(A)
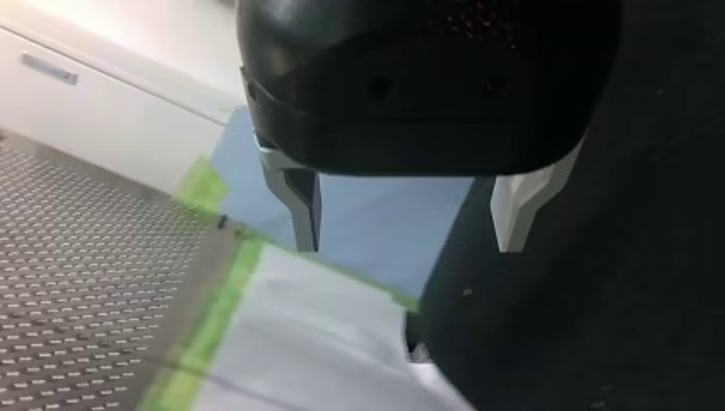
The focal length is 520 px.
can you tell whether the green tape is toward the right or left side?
Left

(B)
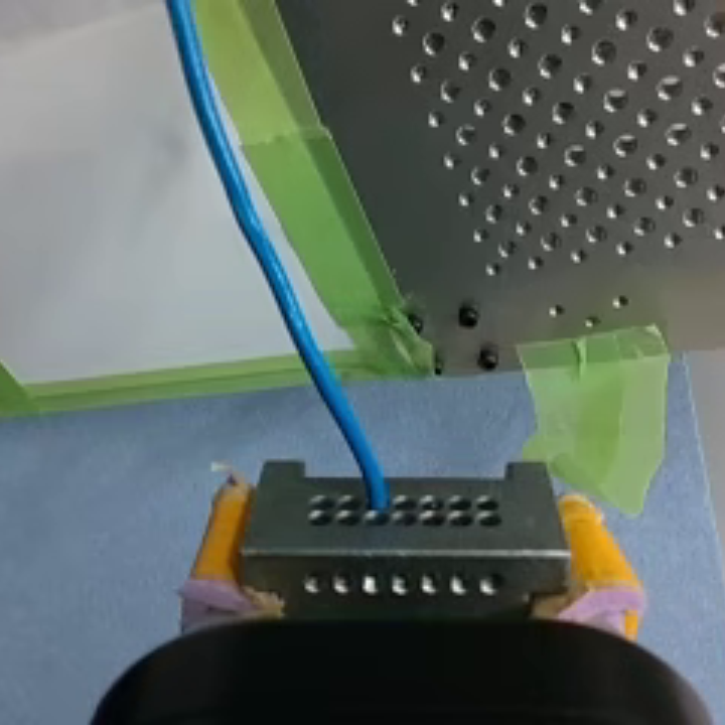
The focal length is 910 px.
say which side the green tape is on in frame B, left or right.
Right

